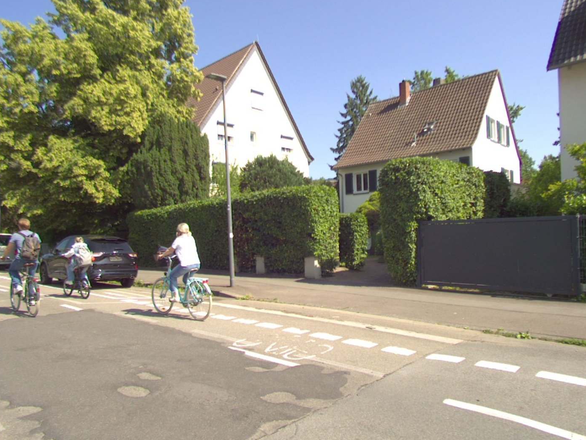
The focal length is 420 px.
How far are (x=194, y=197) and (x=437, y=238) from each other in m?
13.1

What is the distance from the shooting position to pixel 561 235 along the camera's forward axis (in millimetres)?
8587

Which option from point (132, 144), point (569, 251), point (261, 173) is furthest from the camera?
point (261, 173)

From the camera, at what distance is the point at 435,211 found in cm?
1065

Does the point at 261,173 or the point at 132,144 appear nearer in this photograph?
the point at 132,144

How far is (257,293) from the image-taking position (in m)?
10.8

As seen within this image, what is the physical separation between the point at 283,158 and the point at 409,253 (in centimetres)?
1865

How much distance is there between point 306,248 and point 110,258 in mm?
5998

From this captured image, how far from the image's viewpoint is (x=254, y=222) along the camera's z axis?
47.0 ft

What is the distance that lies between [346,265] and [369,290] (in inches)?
186

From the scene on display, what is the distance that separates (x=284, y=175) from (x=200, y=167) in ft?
20.6

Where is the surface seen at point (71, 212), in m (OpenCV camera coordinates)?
(-14.33, -0.46, 27.33)

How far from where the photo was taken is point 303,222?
12.8 m

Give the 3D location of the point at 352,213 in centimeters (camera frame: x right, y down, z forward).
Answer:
(207, -20, 1472)

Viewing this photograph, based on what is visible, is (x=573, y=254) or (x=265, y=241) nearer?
(x=573, y=254)

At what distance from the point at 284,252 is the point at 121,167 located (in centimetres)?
1105

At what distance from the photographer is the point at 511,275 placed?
9.20 meters

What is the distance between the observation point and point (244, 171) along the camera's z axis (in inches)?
1020

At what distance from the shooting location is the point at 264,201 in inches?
547

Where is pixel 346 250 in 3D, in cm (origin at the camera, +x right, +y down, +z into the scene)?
(191, 105, 1511)

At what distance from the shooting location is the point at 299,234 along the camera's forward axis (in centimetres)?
1301

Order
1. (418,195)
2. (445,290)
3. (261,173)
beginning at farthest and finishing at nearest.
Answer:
(261,173), (418,195), (445,290)

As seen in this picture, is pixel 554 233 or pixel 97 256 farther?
pixel 97 256
